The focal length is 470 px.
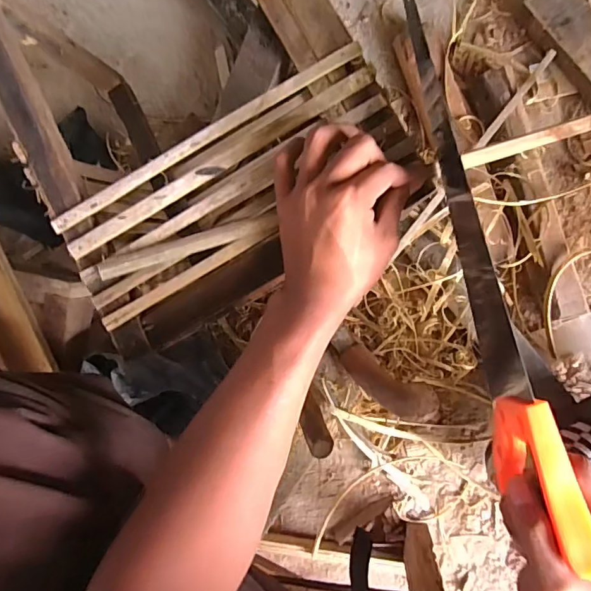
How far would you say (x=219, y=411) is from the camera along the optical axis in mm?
322

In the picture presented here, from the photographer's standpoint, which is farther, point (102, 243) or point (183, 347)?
point (183, 347)

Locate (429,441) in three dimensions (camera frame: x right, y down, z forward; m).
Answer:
(0.201, 0.218, 0.690)

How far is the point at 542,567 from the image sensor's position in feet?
0.882

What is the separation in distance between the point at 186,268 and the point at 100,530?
20.1 cm

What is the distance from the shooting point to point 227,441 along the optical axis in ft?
1.010

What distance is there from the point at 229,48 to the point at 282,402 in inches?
25.94

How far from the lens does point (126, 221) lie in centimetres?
40.5

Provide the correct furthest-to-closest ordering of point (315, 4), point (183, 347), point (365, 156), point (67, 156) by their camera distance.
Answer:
point (183, 347), point (67, 156), point (315, 4), point (365, 156)

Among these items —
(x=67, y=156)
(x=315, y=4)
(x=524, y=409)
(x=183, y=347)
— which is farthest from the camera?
(x=183, y=347)

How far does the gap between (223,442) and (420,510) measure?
493 millimetres

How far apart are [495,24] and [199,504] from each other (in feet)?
2.533

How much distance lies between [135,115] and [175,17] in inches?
10.03

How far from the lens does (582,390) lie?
656 mm

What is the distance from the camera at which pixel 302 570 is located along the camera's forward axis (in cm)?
70.6

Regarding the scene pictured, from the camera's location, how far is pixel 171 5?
793 mm

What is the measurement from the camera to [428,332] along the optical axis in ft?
2.146

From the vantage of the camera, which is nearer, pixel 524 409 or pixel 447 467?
pixel 524 409

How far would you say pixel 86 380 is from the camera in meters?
0.531

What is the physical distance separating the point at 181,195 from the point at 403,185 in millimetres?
182

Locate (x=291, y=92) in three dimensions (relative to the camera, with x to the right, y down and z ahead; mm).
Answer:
(-3, -164, 379)

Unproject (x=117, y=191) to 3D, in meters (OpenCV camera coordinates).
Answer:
(-0.150, -0.088, 0.402)
